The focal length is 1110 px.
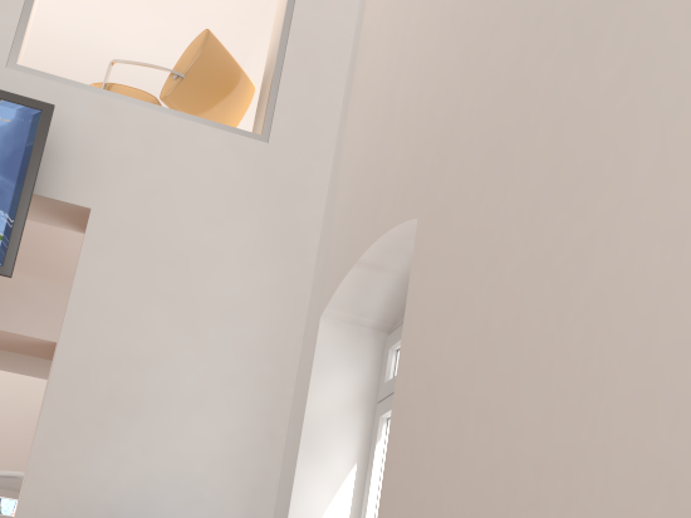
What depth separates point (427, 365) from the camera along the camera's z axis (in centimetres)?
360

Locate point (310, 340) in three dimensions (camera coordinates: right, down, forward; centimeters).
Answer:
(-16, 39, 539)

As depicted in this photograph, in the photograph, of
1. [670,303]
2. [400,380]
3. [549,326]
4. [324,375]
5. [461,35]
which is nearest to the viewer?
[670,303]

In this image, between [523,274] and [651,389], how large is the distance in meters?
0.85

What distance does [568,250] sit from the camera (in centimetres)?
277

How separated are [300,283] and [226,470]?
3.36 ft

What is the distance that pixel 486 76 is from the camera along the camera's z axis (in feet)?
12.4

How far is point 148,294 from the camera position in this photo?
5421 mm

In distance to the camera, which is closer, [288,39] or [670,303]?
[670,303]

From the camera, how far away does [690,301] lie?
215 centimetres

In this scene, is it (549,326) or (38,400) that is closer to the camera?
(549,326)

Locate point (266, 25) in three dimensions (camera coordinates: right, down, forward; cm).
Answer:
(-41, -125, 614)

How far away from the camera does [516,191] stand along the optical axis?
322 cm

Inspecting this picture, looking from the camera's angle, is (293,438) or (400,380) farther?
(293,438)

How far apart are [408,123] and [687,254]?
98.6 inches

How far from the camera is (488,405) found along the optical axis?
3.02 metres

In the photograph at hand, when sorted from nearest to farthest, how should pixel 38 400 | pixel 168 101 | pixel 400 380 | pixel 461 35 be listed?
1. pixel 400 380
2. pixel 461 35
3. pixel 168 101
4. pixel 38 400

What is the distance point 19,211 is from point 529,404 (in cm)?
318

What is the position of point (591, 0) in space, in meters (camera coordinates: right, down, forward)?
(0.67, -0.70, 3.04)

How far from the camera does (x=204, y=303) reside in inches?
216

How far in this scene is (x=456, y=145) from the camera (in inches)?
154

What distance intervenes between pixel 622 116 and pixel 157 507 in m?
3.22

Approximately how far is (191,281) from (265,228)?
482mm
